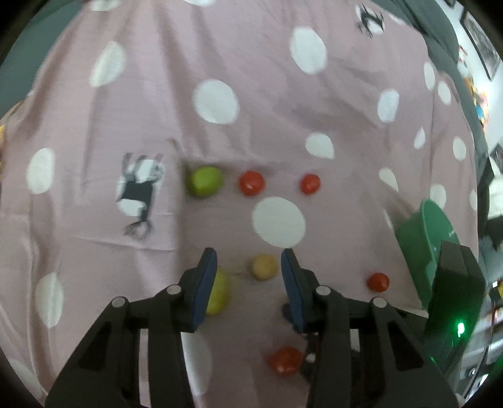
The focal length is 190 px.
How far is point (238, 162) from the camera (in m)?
0.236
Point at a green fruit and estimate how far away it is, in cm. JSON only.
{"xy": [207, 180], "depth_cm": 21.0}
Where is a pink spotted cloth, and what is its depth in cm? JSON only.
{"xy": [289, 89], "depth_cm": 25.2}
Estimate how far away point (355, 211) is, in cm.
26.2
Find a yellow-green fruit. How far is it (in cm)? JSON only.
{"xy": [220, 291], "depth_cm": 14.5}
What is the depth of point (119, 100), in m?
0.175
